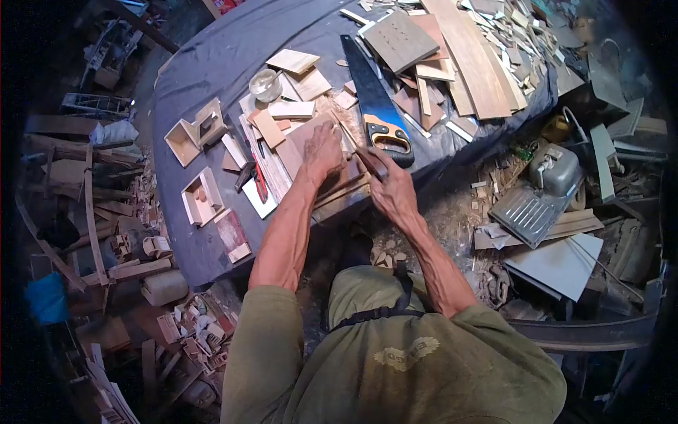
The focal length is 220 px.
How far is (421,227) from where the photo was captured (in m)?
0.35

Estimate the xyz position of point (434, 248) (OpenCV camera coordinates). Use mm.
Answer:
(143, 62, 331)

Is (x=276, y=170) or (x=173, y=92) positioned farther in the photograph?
(x=173, y=92)

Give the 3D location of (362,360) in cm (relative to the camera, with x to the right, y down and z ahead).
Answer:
(1.8, 17.3, 20.7)

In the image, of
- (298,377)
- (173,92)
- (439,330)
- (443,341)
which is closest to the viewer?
(298,377)

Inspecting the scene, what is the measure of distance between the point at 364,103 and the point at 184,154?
627 millimetres

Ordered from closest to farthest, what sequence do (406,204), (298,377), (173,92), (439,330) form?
(298,377)
(439,330)
(406,204)
(173,92)

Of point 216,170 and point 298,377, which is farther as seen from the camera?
point 216,170

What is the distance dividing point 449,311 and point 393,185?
238 millimetres

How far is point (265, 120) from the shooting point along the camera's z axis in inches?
20.01

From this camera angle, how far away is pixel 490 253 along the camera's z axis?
1.20 meters

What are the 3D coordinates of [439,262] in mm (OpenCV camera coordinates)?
(152, 86, 326)

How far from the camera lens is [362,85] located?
539mm

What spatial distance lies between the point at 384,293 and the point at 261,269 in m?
0.27

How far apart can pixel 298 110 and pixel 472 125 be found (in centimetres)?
48.9

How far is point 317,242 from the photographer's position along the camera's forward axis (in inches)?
54.06

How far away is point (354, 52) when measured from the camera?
1.841 ft

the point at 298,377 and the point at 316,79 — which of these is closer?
the point at 298,377

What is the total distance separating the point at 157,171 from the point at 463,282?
3.661 feet

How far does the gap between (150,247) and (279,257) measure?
1954 mm

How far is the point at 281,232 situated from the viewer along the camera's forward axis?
297mm

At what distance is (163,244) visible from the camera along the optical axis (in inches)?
59.47

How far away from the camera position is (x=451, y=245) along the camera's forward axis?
1.26 metres
